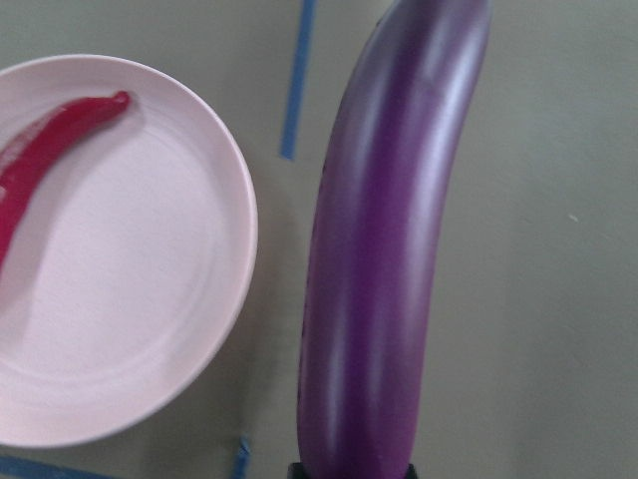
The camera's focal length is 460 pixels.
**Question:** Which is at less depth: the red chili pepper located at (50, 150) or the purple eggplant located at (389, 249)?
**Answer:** the purple eggplant

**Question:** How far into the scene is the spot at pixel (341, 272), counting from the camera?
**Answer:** 10.0 centimetres

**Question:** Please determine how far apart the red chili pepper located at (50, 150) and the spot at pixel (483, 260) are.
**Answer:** 26.5 centimetres

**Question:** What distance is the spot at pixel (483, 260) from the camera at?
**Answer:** 27.6 centimetres

